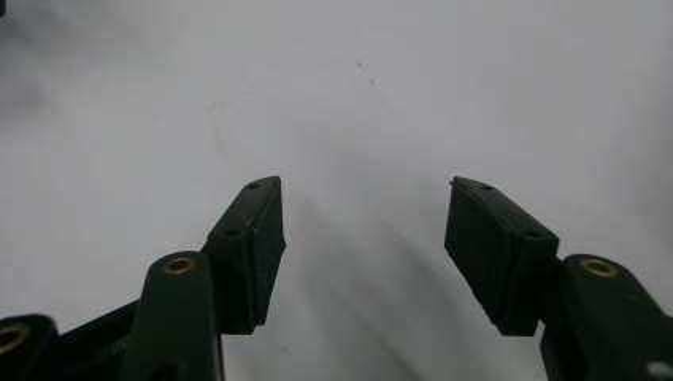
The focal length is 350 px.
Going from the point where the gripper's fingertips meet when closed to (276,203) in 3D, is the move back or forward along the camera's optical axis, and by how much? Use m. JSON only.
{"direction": "back", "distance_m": 0.017}

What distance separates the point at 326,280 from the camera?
119 millimetres

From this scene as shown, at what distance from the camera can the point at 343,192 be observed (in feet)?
0.45

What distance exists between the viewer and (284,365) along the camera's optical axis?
10.7 centimetres

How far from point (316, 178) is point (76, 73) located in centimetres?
14.6

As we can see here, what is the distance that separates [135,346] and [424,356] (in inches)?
3.33

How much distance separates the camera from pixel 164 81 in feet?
0.57

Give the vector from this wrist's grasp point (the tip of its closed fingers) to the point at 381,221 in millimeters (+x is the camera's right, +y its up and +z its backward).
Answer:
(8, -5, -17)

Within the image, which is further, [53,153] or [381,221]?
[53,153]

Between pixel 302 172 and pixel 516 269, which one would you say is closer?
pixel 516 269

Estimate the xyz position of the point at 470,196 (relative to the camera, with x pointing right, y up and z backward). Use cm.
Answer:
(3.5, -0.2, -8.9)

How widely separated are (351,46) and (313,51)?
0.064 feet

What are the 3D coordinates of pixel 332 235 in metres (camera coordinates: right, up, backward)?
(-0.001, -0.017, -0.127)

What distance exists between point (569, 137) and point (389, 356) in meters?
0.11

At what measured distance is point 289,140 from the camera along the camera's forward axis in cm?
15.0

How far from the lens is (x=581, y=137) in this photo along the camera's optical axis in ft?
0.46

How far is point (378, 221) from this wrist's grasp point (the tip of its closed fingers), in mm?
19

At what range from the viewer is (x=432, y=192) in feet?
0.44

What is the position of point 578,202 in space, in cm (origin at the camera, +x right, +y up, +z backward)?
(9.0, -0.5, -12.7)

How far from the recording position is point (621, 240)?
120 millimetres

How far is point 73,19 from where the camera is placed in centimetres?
20.4

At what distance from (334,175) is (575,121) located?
10.5cm

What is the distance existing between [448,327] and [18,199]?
0.577ft

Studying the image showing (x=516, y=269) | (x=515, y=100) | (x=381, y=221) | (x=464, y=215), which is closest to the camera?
(x=516, y=269)

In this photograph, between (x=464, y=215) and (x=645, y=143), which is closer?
(x=464, y=215)

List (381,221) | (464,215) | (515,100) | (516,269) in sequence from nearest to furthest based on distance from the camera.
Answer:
(516,269) < (464,215) < (381,221) < (515,100)

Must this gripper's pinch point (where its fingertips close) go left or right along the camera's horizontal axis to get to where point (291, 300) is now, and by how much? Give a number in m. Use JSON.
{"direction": "left", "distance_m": 0.024}
